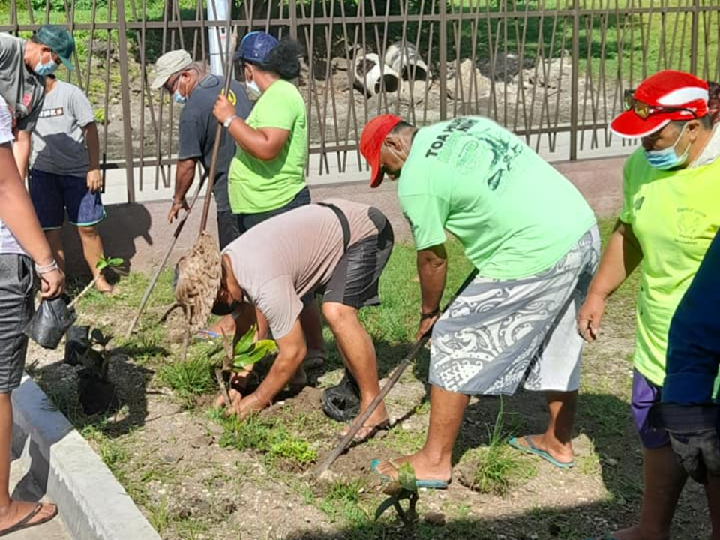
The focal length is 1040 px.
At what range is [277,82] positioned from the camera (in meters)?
5.55

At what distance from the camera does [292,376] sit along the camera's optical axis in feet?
16.2

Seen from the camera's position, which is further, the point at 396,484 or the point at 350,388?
the point at 350,388

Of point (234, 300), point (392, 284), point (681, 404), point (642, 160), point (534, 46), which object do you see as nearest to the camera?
point (681, 404)

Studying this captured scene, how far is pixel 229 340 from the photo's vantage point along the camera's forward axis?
5809mm

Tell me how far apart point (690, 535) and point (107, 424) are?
2.72 m

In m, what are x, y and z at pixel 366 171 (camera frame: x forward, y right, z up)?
(9.04, 0.06, 0.86)

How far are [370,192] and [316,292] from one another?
3.30 metres

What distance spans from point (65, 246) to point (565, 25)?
492cm

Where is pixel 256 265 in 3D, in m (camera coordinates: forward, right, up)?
(4.55, -0.45, 0.02)

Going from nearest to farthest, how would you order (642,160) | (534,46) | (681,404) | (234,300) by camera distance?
(681,404) < (642,160) < (234,300) < (534,46)

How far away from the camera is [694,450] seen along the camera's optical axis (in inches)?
98.8

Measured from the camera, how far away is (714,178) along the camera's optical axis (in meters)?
3.42

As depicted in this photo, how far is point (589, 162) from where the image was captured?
9281 mm

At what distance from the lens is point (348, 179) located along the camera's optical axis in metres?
8.73

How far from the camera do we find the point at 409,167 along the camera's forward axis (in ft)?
13.3

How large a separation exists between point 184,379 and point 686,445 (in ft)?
10.9

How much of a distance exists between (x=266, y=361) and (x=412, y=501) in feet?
6.77

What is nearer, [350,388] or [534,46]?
[350,388]

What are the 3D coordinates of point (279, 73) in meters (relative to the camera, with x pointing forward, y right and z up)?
(5.57, -0.43, 1.05)

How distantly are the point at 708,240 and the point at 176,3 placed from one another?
216 inches

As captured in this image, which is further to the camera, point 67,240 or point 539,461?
point 67,240

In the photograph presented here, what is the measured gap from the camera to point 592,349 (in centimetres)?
618
